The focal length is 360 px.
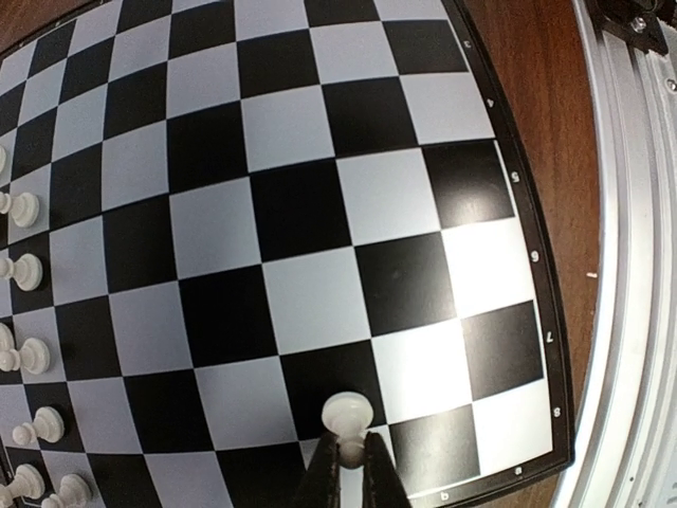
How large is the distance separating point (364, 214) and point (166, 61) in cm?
11.1

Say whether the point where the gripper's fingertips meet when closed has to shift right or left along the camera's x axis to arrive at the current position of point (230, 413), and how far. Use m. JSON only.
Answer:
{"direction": "left", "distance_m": 0.042}

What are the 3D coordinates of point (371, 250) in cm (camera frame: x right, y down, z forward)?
(0.8, -0.5, 12.0)

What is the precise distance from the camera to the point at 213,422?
0.11m

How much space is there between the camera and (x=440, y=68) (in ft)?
0.42

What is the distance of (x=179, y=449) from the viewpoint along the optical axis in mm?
110

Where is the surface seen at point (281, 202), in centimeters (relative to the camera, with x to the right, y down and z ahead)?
(-2.3, -2.1, 12.1)

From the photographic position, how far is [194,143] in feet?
0.40

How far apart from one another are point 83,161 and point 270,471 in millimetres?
146

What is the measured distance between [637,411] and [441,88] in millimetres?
186

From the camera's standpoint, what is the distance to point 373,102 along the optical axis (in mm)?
126

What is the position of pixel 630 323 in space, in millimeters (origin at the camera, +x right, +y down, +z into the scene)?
(141, 30, 137)

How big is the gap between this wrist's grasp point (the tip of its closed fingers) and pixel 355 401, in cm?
1.4

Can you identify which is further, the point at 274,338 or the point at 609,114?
the point at 609,114

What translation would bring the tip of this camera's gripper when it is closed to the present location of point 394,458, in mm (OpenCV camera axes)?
(15, 17, 20)

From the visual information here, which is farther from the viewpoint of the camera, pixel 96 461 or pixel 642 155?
pixel 642 155

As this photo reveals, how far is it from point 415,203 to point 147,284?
10.1 centimetres

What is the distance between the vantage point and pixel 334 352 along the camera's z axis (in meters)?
0.12

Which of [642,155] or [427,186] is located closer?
[427,186]

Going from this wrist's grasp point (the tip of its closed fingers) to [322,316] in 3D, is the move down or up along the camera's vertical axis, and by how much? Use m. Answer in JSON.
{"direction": "up", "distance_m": 0.035}

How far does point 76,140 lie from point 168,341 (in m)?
0.10

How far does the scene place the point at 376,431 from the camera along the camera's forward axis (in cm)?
11.4

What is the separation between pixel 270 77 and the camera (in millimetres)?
125

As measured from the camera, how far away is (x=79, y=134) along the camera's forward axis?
4.74 inches

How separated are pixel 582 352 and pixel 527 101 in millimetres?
122
